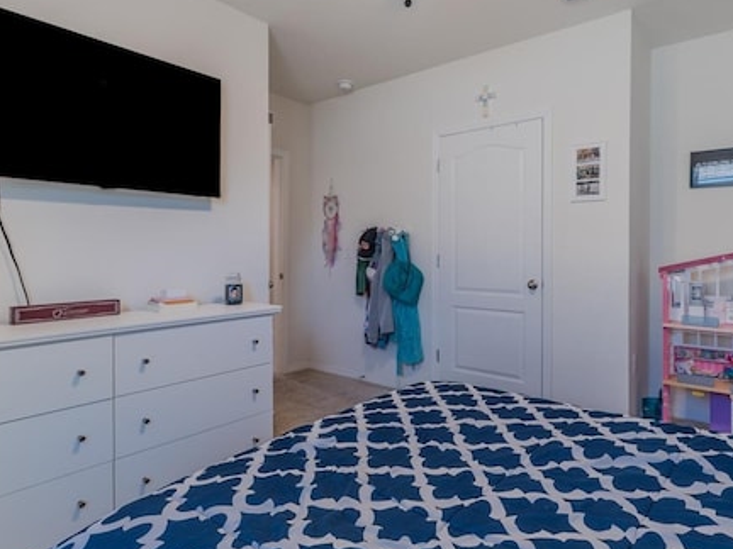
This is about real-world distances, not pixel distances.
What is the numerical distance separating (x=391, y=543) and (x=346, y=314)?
11.1 ft

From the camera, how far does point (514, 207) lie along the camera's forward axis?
3.31 m

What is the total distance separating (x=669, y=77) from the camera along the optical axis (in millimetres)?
3145

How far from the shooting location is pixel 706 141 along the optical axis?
3.03 meters

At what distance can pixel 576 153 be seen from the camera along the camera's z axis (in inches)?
117

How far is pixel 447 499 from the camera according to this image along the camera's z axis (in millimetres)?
1168

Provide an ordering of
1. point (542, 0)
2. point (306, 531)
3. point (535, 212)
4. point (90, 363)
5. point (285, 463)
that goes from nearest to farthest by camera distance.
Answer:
point (306, 531) → point (285, 463) → point (90, 363) → point (542, 0) → point (535, 212)

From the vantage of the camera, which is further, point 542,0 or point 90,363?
point 542,0

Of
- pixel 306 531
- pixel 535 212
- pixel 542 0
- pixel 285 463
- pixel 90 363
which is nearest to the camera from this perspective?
pixel 306 531

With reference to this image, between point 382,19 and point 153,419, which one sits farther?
point 382,19

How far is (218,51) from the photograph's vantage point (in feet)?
9.22

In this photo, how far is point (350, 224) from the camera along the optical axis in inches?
170

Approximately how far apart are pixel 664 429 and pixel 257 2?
298 centimetres

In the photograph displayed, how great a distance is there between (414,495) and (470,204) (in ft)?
8.81

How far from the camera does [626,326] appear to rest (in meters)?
2.83

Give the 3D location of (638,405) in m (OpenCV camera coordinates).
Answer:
(1.82, 0.87, 3.07)

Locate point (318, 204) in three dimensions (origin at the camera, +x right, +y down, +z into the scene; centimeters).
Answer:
(-46, -70, 460)

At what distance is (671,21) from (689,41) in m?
0.39

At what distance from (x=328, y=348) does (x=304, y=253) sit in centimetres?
96

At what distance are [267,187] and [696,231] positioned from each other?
2932 mm

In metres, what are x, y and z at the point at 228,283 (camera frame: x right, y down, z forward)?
(-0.78, 0.05, 2.76)

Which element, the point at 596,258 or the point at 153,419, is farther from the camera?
the point at 596,258

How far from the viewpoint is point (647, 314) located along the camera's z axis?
3.24m
